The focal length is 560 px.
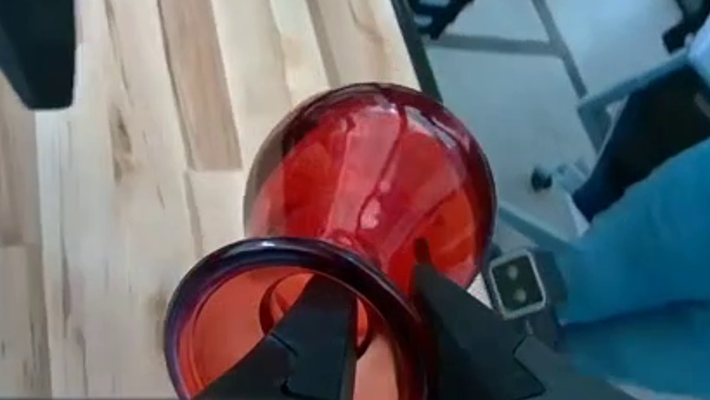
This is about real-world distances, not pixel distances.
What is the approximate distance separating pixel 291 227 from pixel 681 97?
1.218 metres

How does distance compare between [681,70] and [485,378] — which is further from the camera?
[681,70]

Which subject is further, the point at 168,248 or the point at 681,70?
the point at 681,70

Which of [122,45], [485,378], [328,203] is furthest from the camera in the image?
[122,45]

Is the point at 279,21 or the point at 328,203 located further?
the point at 279,21

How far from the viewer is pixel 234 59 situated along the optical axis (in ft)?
1.438

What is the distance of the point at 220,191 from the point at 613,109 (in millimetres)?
1105

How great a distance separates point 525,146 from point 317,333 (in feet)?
6.279

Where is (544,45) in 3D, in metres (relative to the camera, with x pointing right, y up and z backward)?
(0.735, 0.600, -2.196)

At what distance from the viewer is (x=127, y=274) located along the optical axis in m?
0.338

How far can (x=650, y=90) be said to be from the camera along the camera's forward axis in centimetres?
115.3

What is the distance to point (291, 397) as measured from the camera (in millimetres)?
60

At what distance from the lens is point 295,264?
9.5cm

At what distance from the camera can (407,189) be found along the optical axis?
0.128m

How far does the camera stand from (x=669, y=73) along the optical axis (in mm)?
1102

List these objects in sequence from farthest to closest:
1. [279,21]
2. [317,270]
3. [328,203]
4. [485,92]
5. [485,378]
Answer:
1. [485,92]
2. [279,21]
3. [328,203]
4. [317,270]
5. [485,378]

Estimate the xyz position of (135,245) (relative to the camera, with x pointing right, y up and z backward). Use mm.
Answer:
(-138, -28, -347)

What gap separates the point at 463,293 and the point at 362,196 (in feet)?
0.126

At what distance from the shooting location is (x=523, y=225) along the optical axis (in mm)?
1573

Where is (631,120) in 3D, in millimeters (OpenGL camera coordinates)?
(574, 166, -1181)

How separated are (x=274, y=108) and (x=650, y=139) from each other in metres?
0.954

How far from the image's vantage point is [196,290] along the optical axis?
9.5 cm

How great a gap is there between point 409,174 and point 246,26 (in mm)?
368
